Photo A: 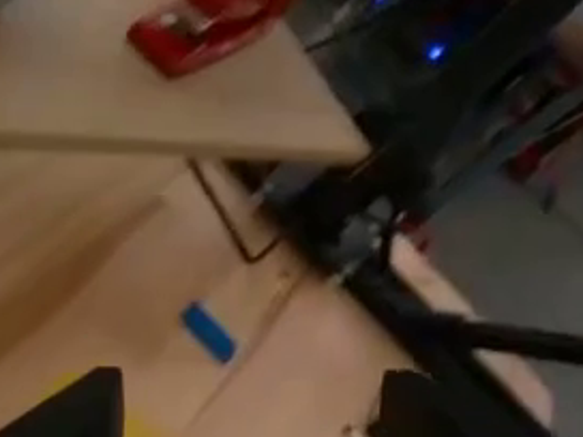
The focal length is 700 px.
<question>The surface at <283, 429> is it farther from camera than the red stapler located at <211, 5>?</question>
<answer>yes</answer>
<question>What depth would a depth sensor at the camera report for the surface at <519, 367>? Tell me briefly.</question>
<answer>81.5 centimeters or so.</answer>
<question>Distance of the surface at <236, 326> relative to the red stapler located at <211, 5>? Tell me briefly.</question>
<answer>~25.0 centimeters</answer>
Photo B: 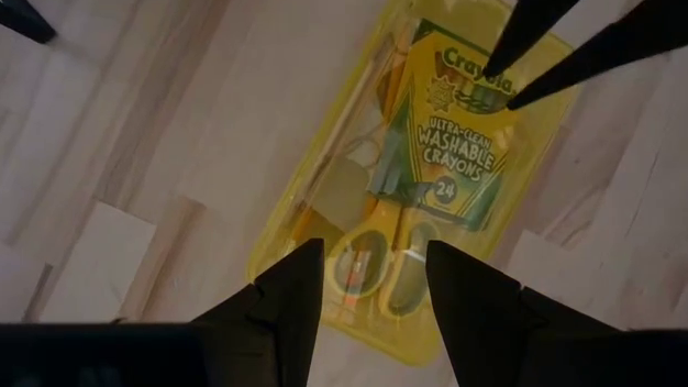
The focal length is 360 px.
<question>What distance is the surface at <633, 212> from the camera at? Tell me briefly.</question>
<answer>About 25.8 centimeters from the camera.</answer>
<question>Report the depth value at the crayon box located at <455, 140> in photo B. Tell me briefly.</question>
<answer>21.6 centimeters, roughly.</answer>
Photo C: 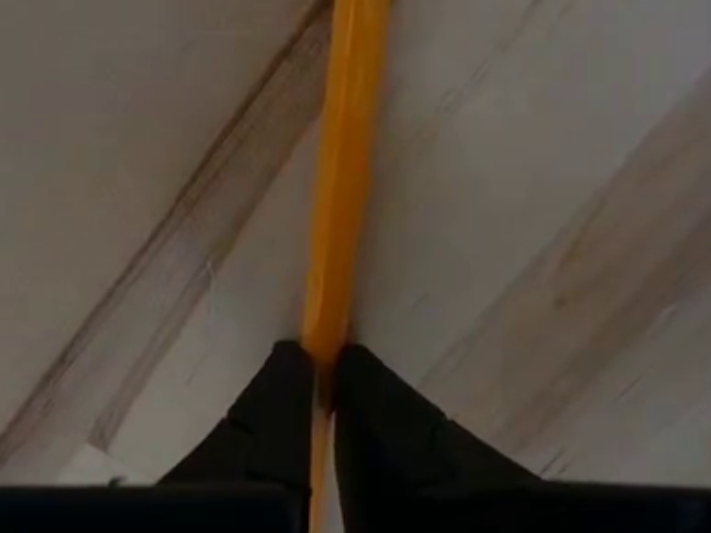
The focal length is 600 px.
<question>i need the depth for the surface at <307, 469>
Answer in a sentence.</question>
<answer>It's 6.5 centimeters away.</answer>
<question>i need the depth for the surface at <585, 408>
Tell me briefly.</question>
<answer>Roughly 10.7 centimeters from the viewpoint.</answer>
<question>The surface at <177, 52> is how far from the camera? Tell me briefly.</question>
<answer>Maybe 7.4 centimeters.</answer>
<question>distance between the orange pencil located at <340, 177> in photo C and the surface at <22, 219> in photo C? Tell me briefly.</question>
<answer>Estimated: 4.7 centimeters.</answer>
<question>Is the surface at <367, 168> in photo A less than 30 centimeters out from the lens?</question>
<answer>no</answer>
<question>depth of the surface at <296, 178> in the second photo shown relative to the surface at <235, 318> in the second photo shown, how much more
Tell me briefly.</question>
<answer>About 17.6 centimeters.</answer>
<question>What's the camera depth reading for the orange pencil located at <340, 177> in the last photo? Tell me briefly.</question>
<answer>Maybe 8.3 centimeters.</answer>
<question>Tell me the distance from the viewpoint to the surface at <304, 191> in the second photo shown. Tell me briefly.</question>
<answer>Somewhere near 23.8 centimeters.</answer>
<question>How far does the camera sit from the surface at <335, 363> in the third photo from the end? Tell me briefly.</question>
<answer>60.7 centimeters.</answer>
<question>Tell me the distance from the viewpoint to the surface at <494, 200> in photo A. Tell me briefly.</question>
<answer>385.6 centimeters, roughly.</answer>
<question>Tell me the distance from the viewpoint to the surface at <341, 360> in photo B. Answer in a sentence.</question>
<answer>The surface at <341, 360> in photo B sits about 24.6 centimeters away.</answer>
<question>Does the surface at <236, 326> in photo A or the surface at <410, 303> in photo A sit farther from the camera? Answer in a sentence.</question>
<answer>That's the surface at <410, 303> in photo A.</answer>
